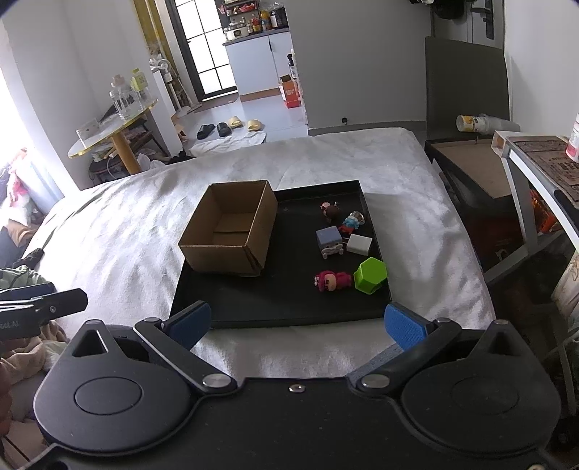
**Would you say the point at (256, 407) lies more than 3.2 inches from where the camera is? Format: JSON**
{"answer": false}

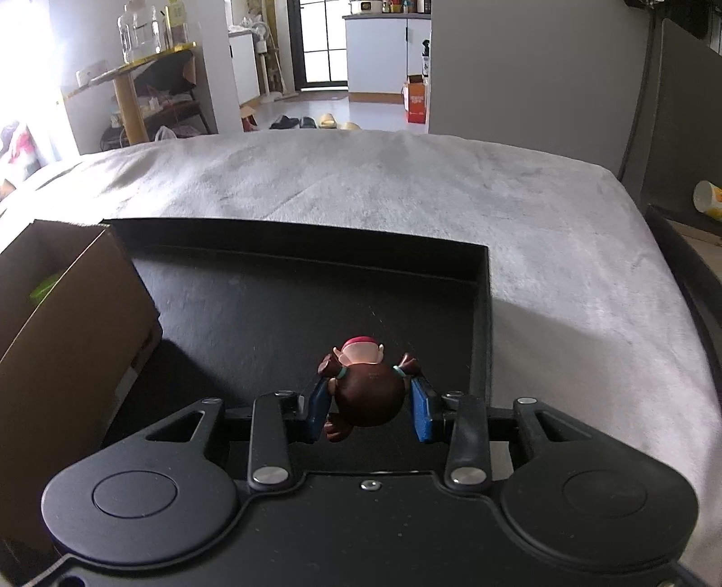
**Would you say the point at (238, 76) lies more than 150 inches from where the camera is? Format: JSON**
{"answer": false}

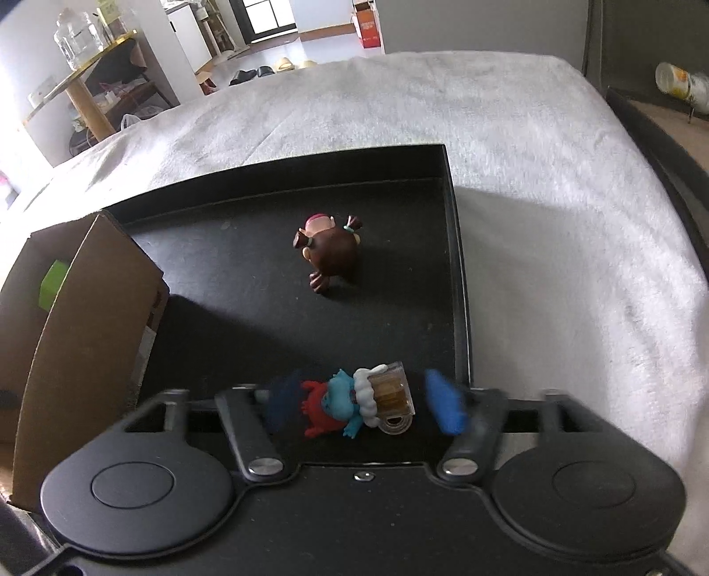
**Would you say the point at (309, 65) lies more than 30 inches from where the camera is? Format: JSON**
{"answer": true}

